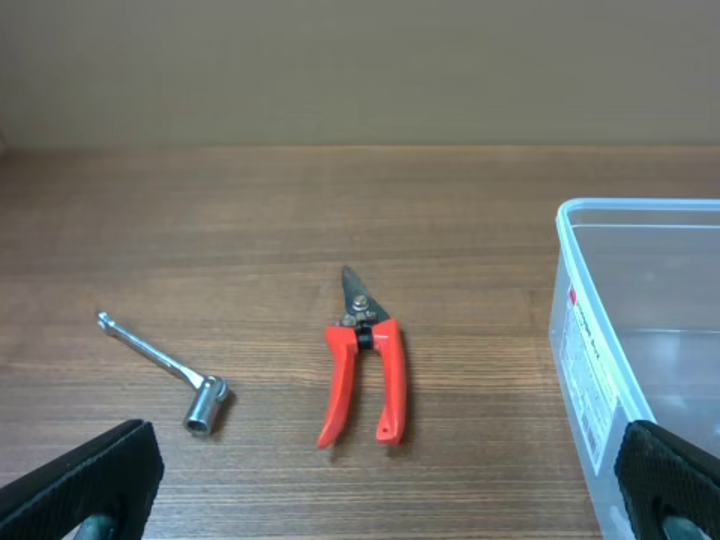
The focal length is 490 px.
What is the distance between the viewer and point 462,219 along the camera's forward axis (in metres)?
0.46

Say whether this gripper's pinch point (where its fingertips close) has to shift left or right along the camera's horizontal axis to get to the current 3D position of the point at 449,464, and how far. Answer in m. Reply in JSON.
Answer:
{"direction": "right", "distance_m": 0.043}

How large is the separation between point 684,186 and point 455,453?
0.41 metres

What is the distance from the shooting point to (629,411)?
16.1cm

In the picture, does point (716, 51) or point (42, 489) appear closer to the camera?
point (42, 489)

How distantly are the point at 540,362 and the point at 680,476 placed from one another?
254mm

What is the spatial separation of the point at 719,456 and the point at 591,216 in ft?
0.49

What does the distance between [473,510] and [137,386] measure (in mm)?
224

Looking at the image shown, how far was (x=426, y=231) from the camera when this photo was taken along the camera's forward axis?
45.0 cm

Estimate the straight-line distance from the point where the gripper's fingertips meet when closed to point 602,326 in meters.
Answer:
0.14

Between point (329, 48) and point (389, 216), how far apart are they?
23.0 cm

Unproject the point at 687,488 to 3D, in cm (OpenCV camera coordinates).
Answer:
(5.0, 3.3, 7.0)

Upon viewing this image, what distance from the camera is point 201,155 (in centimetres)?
62.6

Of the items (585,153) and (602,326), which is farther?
(585,153)

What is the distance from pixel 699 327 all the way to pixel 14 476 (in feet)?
1.42

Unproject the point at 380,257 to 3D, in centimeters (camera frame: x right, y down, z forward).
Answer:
(1.8, -1.1, 42.4)

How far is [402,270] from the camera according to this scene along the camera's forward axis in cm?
40.6

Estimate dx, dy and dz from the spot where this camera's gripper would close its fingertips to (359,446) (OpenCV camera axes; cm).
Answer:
(-0.6, 6.6, 18.2)

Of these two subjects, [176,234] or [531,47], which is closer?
[176,234]

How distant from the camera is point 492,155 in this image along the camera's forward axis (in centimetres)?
57.7

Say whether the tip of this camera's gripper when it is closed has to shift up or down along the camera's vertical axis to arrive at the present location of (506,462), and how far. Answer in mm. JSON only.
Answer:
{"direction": "down", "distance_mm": 71}

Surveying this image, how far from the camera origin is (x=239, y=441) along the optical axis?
0.28 metres

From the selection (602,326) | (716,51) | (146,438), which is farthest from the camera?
(716,51)

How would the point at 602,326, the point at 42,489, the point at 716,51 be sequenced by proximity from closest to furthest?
1. the point at 42,489
2. the point at 602,326
3. the point at 716,51

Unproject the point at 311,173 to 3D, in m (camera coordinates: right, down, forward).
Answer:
(-0.055, -0.111, 0.565)

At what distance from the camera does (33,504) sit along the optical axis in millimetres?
67

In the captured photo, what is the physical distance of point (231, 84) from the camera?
1.978ft
